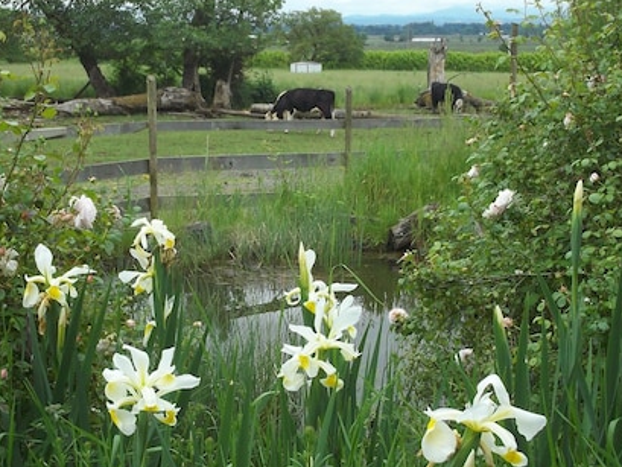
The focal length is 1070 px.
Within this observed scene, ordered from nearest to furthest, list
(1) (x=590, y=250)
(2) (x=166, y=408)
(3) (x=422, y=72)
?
1. (2) (x=166, y=408)
2. (1) (x=590, y=250)
3. (3) (x=422, y=72)

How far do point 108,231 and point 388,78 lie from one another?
26.0 m

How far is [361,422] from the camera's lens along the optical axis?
2046 millimetres

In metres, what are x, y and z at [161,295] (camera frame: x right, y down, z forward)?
(-0.31, 0.13, 2.24)

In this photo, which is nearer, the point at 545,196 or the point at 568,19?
the point at 545,196

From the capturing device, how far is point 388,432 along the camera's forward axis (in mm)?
2342

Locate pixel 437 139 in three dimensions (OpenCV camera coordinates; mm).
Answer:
(1160, -867, 9810)

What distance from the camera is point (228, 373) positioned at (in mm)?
2492

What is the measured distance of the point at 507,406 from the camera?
53.0 inches

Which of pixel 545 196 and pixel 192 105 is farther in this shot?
pixel 192 105

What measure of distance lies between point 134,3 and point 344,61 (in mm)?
12447

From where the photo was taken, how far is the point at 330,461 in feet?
7.04

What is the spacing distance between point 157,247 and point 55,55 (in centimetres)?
170

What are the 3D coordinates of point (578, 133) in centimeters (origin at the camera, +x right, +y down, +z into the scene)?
(104, -39, 415)

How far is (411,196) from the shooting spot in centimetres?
902

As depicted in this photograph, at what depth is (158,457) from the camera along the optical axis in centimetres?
207

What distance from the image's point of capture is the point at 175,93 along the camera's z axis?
2081 centimetres

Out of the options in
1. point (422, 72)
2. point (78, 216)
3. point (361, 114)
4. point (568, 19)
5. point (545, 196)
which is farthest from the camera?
point (422, 72)

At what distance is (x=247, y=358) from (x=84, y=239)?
0.62 m

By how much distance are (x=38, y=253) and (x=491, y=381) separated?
1.07m

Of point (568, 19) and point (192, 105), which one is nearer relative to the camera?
point (568, 19)

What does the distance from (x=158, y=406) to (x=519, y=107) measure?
11.0 feet

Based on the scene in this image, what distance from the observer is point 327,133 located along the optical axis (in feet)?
56.6
